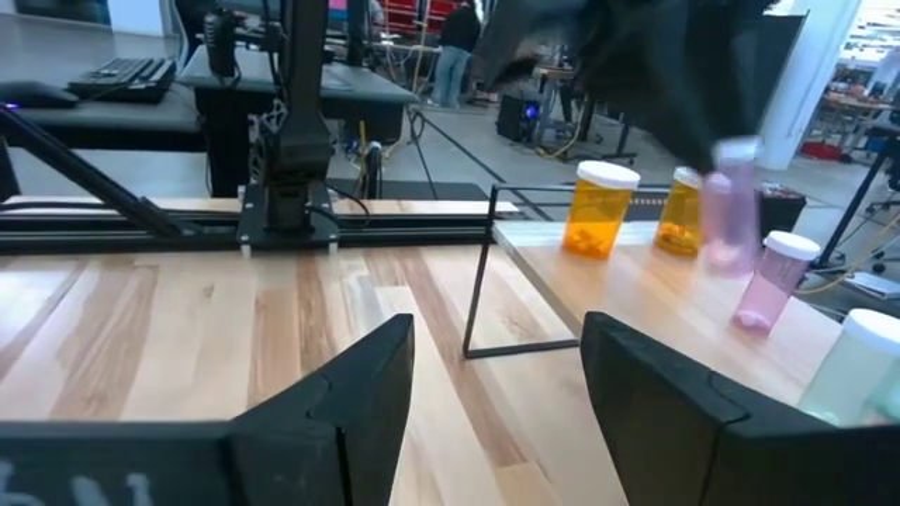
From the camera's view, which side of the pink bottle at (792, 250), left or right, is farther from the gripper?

Right

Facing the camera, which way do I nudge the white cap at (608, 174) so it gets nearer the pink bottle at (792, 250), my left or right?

Left

